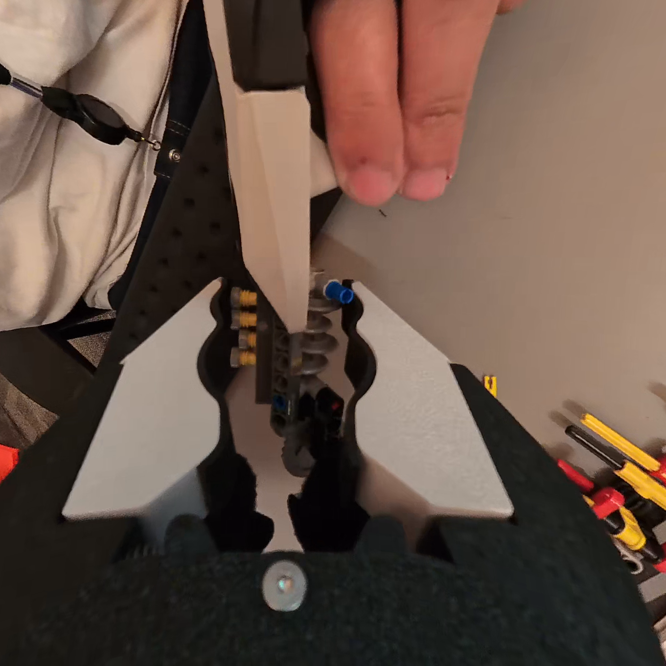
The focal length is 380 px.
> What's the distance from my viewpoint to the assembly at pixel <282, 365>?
I'd estimate 13.0 cm.
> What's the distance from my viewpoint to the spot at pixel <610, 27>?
I'd estimate 15.5 cm.
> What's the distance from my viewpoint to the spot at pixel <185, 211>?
I'd estimate 21.9 cm.
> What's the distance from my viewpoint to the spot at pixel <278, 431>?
I'd estimate 13.8 cm.
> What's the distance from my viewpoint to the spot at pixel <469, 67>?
I'd estimate 8.6 cm.
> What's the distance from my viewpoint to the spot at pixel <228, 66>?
I'd estimate 7.7 cm.
